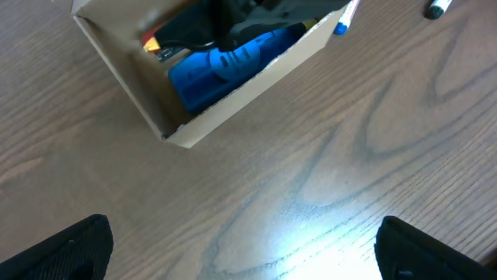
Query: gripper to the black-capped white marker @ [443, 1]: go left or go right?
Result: My answer: right.
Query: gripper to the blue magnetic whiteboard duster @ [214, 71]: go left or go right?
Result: My answer: left.
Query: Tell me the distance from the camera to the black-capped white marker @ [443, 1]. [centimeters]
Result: Roughly 31.1 cm.
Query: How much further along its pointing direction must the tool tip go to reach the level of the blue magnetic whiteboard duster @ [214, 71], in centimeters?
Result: Close to 22.6 cm.
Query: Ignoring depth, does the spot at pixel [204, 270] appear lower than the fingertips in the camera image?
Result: Yes.
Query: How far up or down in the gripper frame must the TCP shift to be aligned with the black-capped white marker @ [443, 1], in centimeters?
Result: The black-capped white marker @ [443, 1] is 6.1 cm up.
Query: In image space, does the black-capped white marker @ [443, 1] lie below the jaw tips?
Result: No.
